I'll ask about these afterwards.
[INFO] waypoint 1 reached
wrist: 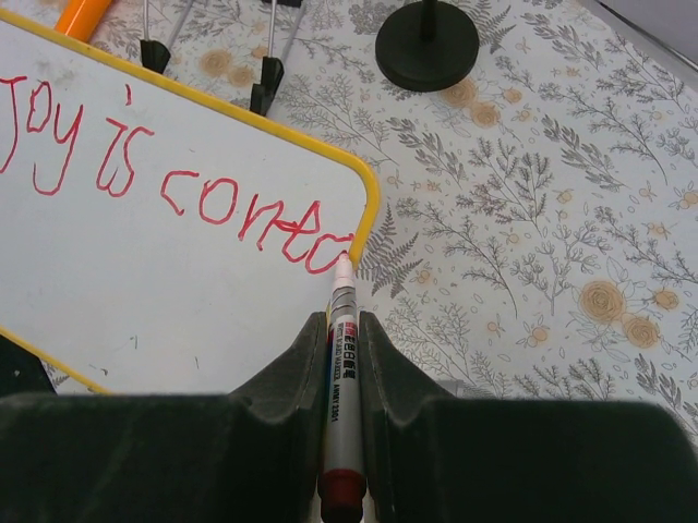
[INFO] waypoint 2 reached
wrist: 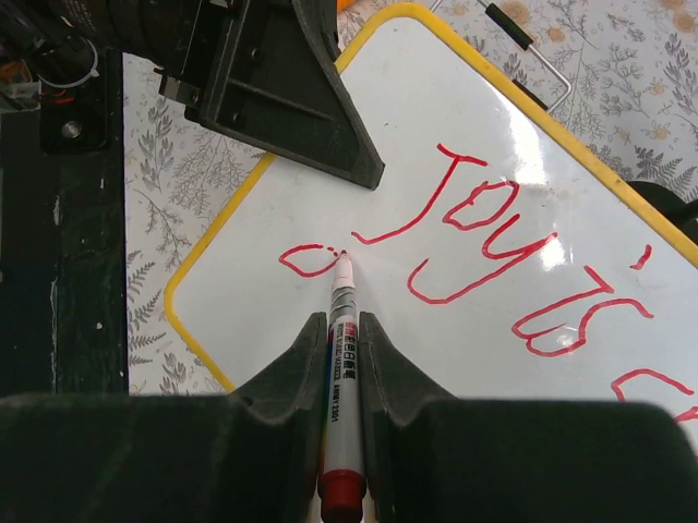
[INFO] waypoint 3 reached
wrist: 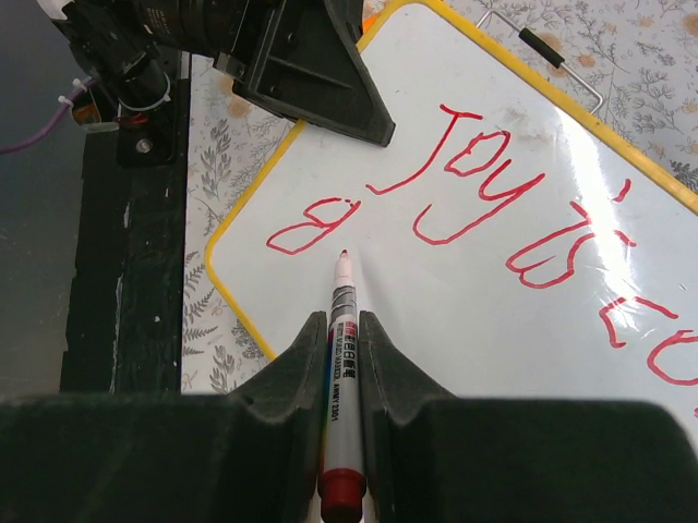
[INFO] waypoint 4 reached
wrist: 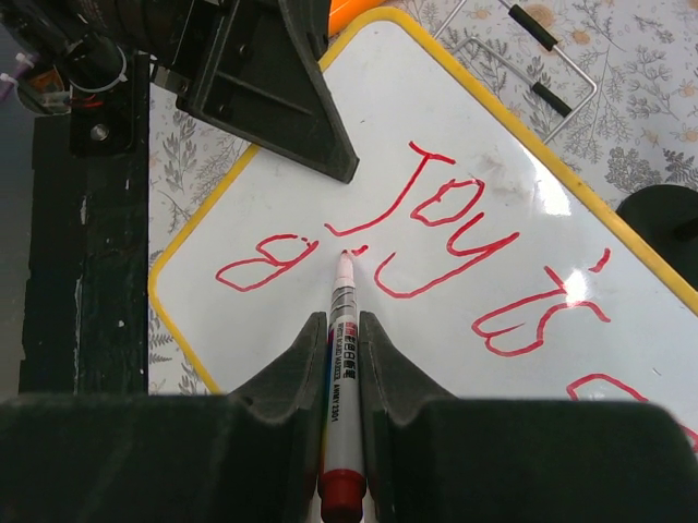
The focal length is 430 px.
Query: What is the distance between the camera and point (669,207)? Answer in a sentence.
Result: In this image, the depth of point (669,207) is roughly 42.8 centimetres.
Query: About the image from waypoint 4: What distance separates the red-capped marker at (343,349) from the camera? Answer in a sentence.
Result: The red-capped marker at (343,349) has a depth from the camera of 12.2 centimetres.
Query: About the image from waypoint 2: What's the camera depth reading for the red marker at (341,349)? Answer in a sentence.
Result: Along the camera's viewing axis, the red marker at (341,349) is 12.1 centimetres out.
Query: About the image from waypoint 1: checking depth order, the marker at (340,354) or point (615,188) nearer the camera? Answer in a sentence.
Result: Between the marker at (340,354) and point (615,188), the one closer to the camera is the marker at (340,354).
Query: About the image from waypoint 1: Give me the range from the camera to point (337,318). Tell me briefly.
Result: The camera sees point (337,318) at a depth of 14.2 centimetres.
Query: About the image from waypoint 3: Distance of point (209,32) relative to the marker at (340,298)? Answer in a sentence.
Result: The estimated distance from point (209,32) to the marker at (340,298) is 20.4 centimetres.
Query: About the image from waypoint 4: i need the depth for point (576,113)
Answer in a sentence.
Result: As far as I can tell, point (576,113) is 45.7 centimetres from the camera.
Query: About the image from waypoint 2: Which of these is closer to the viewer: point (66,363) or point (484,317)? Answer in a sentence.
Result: Out of point (66,363) and point (484,317), closest to the camera is point (484,317).
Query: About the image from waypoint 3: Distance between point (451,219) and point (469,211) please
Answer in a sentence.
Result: Taking depth into account, point (451,219) and point (469,211) are 1.0 centimetres apart.
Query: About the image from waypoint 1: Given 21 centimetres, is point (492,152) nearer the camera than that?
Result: Nope.
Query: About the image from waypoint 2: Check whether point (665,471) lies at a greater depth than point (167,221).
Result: Nope.
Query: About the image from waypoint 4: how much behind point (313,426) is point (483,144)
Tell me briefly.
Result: The range offset of point (483,144) beyond point (313,426) is 10.4 centimetres.
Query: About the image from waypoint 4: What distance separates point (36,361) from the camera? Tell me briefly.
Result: Along the camera's viewing axis, point (36,361) is 41.1 centimetres out.
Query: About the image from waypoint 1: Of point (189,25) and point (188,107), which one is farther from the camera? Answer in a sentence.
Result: Out of point (188,107) and point (189,25), the one further from the camera is point (189,25).
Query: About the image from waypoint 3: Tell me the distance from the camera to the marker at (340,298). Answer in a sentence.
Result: The z-distance from the camera to the marker at (340,298) is 16.1 centimetres.
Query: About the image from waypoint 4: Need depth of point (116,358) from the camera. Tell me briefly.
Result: The z-distance from the camera to point (116,358) is 41.2 centimetres.
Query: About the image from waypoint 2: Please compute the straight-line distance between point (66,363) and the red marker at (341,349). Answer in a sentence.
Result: Taking depth into account, point (66,363) and the red marker at (341,349) are 39.6 centimetres apart.
